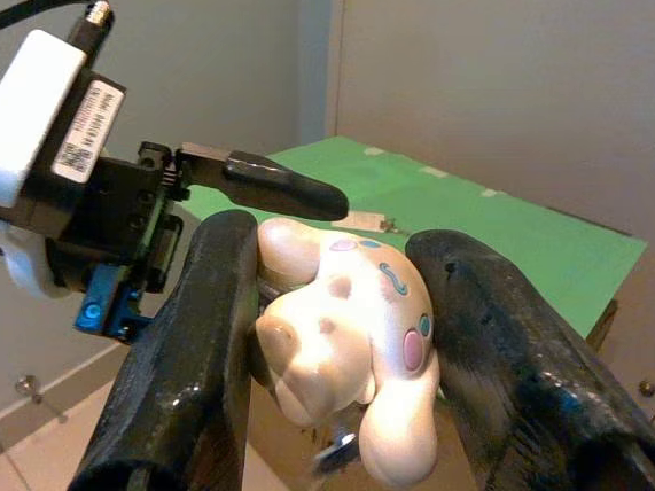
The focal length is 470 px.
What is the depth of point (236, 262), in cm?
8.3
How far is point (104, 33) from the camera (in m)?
0.142
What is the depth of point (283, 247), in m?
0.096
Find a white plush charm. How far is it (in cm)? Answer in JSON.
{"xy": [348, 336], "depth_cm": 8.1}
